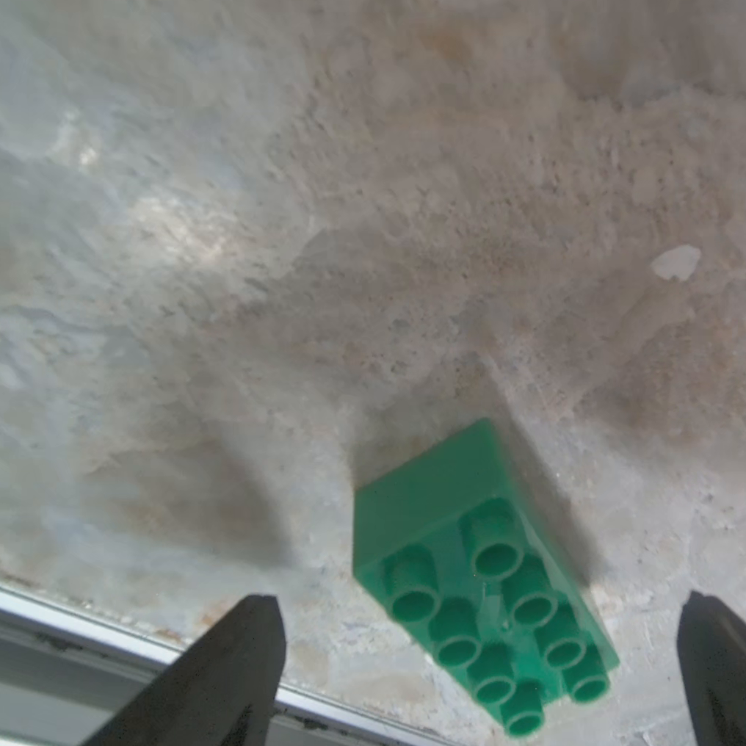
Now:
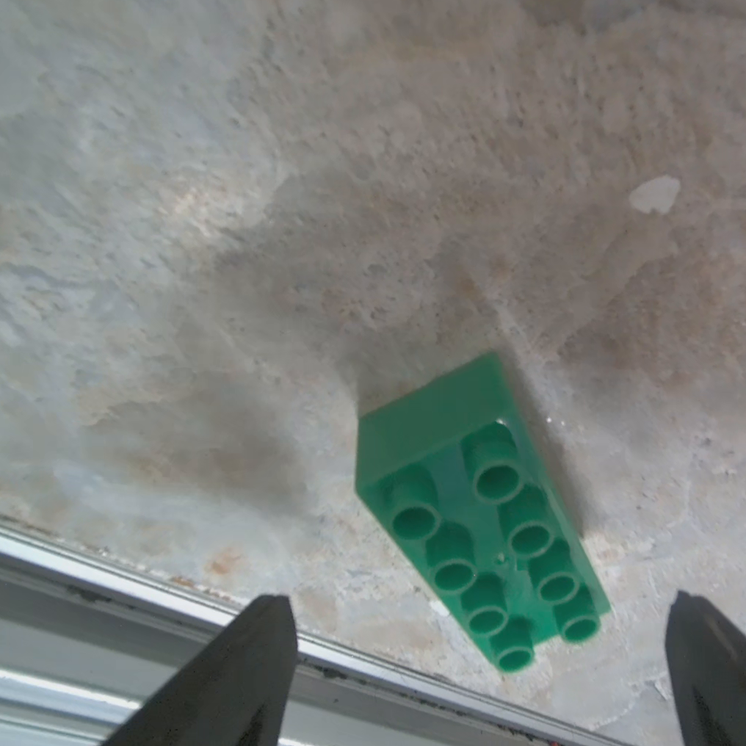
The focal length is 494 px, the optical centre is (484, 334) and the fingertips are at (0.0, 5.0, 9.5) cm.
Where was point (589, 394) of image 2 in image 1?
[600, 450]
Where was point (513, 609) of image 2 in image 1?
[520, 673]
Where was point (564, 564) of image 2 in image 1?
[568, 628]
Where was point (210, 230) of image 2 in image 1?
[235, 279]
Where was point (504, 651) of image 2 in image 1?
[513, 718]
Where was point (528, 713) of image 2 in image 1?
out of view
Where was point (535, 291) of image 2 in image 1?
[555, 349]
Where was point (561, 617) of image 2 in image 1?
[570, 679]
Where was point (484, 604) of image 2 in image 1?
[491, 675]
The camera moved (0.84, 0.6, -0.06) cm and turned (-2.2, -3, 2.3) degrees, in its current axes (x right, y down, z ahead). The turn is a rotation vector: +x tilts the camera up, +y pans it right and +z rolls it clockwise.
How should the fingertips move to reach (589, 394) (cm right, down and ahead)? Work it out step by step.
In image 1: (600, 450)
Lens distortion: small
Without the rotation = (600, 450) rotated by (2.2, 3, -2.3) degrees = (631, 426)
Parallax in x = 631 − 589 = 42 px
Pixels from centre = 631 − 484 = 147 px
Depth = (focal length × move right − pixels from centre × move ahead) ÷ parallax = (494 × 0.84 − 147 × (-0.06)) ÷ 42 = (414.96 − (-8.82)) ÷ 42 = 423.78 ÷ 42 = 10.1 cm
Right of the camera = (x − centre x) × depth ÷ focal length = (589 − 484) × 10.1 ÷ 494 = 2.1 cm
Down from the camera = (y − centre y) × depth ÷ focal length = (394 − 334) × 10.1 ÷ 494 = 1.2 cm
From the fingertips = (right, down, depth) − fingertips = (2.1, 1.2, 10.1) − (0.0, 5.0, 9.5) = (2.1, -3.8, 0.6) cm
Between the fingers? no
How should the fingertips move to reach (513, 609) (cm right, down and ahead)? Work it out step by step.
In image 1: (520, 673)
Lens distortion: small
Without the rotation = (520, 673) rotated by (2.2, 3, -2.3) degrees = (558, 645)
Parallax in x = 558 − 513 = 45 px
Pixels from centre = 558 − 484 = 74 px
Depth = (focal length × move right − pixels from centre × move ahead) ÷ parallax = (494 × 0.84 − 74 × (-0.06)) ÷ 45 = (414.96 − (-4.44)) ÷ 45 = 419.4 ÷ 45 = 9.3 cm
Right of the camera ≈ 0.6 cm
Down from the camera ≈ 4.8 cm
From the fingertips = (right, down, depth) − fingertips = (0.6, 4.8, 9.3) − (0.0, 5.0, 9.5) = (0.6, -0.2, -0.2) cm
Between the fingers? yes
